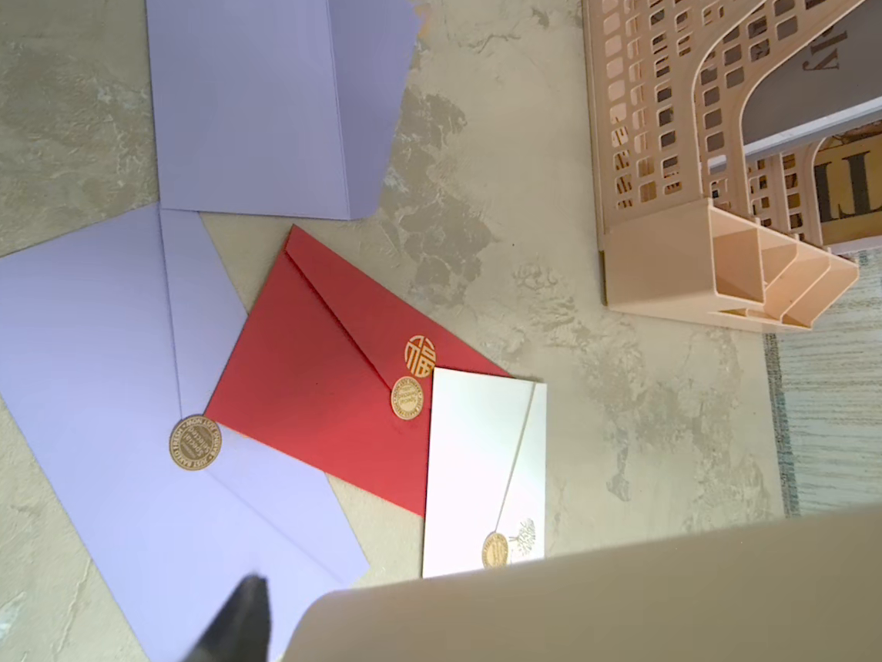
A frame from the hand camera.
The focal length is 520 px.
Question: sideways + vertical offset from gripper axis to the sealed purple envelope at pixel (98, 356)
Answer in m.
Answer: 0.135 left, 0.036 down

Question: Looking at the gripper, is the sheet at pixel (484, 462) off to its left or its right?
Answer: right

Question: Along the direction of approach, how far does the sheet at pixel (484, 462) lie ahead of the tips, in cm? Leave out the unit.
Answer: 20.8

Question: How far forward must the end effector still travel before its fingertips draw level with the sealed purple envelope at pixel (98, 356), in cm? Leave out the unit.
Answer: 13.8

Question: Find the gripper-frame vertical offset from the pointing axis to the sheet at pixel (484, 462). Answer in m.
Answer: 0.158 down

